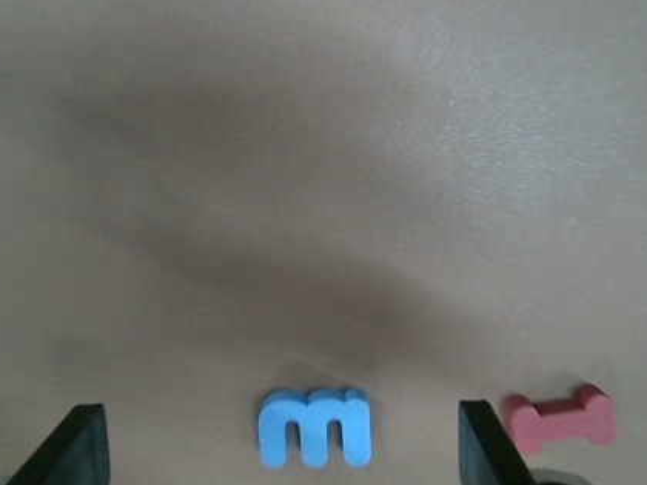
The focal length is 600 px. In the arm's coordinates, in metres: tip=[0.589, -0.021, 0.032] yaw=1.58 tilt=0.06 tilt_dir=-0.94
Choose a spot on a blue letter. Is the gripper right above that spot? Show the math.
Blue letter: pixel (311, 411)
Spot straight below the gripper: (295, 362)
Gap right in the image ≈ 0.006 m
Gap up in the image ≈ -0.013 m
Image right, in the arm's axes = (cos(yaw), sin(yaw)) = (cos(1.58), sin(1.58)) = (-0.009, 1.000)
Image up, in the arm's axes = (-sin(yaw), cos(yaw)) = (-1.000, -0.009)
Move = gap right × image right + gap up × image up = 0.006 × (-0.009, 1.000) + (-0.013) × (-1.000, -0.009) = (0.013, 0.006) m
Goal = tip + move = (0.589, -0.021) + (0.013, 0.006) = (0.602, -0.015) m
Length of the move = √(0.013² + 0.006²) = 0.014 m
Lined up (within 0.02 m)? 0.014 < 0.02, so yes
